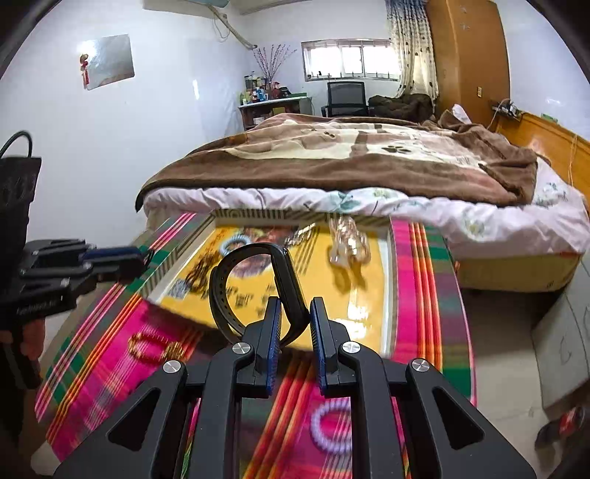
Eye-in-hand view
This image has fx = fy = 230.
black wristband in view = YES.
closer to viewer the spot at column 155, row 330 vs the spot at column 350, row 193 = spot at column 155, row 330
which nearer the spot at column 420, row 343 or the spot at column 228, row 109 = spot at column 420, row 343
